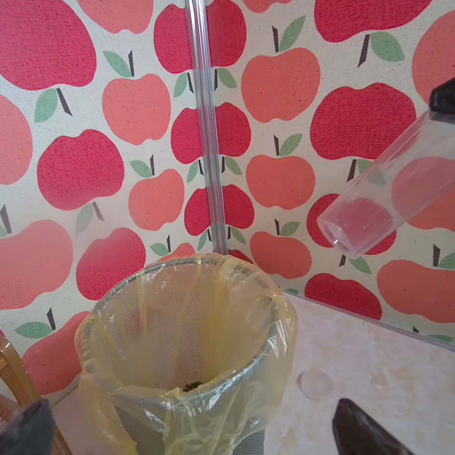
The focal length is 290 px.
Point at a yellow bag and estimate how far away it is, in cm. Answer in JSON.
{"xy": [198, 320], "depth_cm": 47.6}
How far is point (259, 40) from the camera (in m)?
0.630
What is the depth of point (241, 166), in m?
0.790
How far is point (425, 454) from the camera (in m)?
0.417
